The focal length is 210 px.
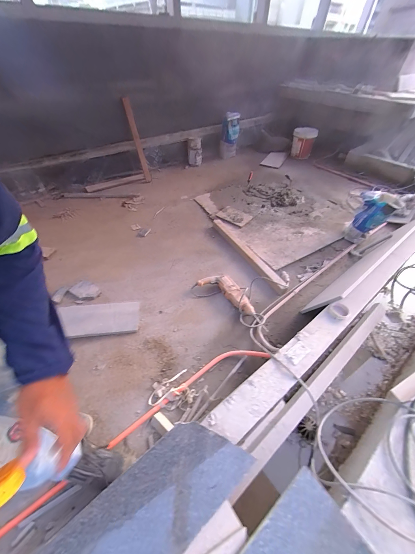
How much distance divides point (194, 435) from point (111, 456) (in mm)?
337

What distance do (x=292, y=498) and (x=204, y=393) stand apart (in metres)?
0.472

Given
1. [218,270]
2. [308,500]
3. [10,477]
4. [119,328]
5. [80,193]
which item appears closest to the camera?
[10,477]

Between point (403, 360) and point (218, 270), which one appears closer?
point (403, 360)

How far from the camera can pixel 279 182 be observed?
234.9 cm

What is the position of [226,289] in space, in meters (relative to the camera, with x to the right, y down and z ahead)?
(0.115, 0.078, 1.307)

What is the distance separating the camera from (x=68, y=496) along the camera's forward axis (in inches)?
28.36

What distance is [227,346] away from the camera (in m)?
1.134

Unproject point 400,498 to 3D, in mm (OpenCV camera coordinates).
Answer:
(556, 636, 617)

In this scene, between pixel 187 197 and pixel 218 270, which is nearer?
pixel 218 270

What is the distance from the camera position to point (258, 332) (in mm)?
1162

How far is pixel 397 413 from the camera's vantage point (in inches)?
30.09

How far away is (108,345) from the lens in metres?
1.106

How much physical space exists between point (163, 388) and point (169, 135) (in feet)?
8.093

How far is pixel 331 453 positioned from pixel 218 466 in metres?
0.528

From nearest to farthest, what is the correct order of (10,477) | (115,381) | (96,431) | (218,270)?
(10,477) → (96,431) → (115,381) → (218,270)

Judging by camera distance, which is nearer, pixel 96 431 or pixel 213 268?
pixel 96 431

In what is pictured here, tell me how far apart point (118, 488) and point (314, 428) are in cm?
73.3

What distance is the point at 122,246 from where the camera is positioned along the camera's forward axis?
162.5 cm

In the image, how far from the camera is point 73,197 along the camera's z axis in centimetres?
200.2

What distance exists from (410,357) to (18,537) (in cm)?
171.3

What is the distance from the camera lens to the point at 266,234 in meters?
1.758

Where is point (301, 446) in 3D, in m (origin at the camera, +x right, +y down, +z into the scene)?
(0.376, 0.682, 0.860)
